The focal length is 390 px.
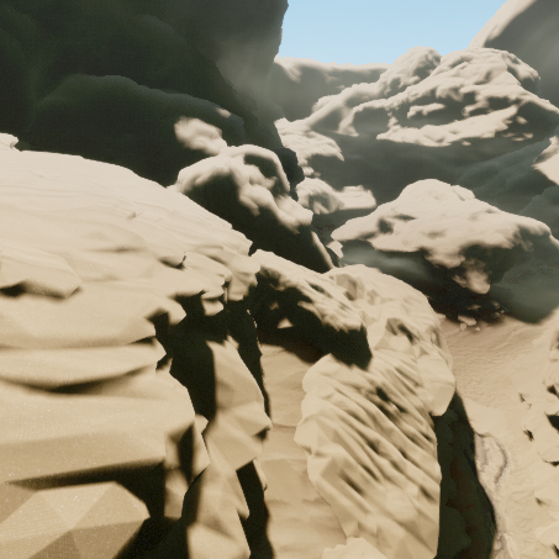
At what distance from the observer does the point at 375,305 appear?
1975 cm

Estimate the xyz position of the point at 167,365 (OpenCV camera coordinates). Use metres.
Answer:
(-2.14, 1.64, 7.24)

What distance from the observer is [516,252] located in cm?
3320

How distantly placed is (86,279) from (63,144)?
23997 mm

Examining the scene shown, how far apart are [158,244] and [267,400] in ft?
20.4

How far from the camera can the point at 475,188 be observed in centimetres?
6726

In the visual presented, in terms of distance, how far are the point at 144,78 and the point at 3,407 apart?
40.1m

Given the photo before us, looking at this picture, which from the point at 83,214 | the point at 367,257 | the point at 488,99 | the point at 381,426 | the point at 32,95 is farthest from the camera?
the point at 488,99

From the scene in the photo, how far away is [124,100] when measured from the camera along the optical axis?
30.9 m

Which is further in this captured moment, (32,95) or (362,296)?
(32,95)

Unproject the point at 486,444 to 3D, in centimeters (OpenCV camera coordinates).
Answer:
(946, 766, 1866)

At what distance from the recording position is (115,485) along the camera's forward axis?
4718 millimetres

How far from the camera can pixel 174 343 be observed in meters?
8.71

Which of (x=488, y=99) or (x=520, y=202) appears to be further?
(x=520, y=202)

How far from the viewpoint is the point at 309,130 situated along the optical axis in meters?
69.2

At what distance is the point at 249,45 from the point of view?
45.5 metres

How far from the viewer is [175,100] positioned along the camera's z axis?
1226 inches

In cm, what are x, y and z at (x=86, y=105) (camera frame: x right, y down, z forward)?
(-1429, -1279, 2873)

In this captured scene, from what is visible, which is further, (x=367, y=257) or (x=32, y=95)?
(x=367, y=257)

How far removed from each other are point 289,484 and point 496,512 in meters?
10.1

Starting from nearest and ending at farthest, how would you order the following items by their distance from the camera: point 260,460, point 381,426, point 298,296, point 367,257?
point 260,460, point 381,426, point 298,296, point 367,257

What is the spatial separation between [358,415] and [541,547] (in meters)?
8.26

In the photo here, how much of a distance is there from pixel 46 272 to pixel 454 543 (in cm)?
1521
